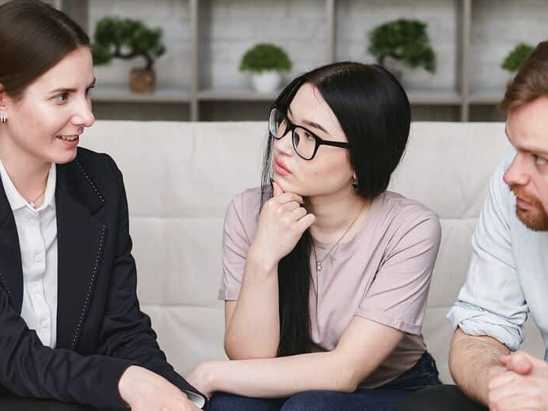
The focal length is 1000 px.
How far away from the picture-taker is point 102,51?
151 inches

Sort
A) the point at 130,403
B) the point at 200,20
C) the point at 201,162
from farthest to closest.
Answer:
the point at 200,20 → the point at 201,162 → the point at 130,403

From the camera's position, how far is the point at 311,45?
4060mm

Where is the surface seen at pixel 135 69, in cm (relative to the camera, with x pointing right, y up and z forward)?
(-54, 53, 391)

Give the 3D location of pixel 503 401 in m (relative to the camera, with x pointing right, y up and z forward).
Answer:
(0.34, -0.29, 1.45)

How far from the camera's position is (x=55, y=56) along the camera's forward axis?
1646 mm

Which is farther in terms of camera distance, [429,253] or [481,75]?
[481,75]

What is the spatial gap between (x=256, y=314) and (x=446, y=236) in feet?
2.00

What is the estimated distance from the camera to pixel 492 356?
1599mm

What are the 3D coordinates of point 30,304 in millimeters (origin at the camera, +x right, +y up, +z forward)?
(-417, -171, 1744)

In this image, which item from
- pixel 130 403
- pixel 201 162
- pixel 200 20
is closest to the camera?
pixel 130 403

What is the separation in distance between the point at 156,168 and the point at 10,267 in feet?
2.05

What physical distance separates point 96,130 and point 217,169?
29cm

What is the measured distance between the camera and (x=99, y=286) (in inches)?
70.6

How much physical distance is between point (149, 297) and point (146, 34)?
1.82m

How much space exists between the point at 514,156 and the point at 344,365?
1.51ft

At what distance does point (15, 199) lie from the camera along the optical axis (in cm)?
174

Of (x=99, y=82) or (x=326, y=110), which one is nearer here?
(x=326, y=110)

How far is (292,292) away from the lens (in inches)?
73.5

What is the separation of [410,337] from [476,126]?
23.2 inches

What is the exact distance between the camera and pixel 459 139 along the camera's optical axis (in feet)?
7.27

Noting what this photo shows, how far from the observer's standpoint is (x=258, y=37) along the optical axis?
4.06 metres

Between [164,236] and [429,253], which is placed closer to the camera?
[429,253]
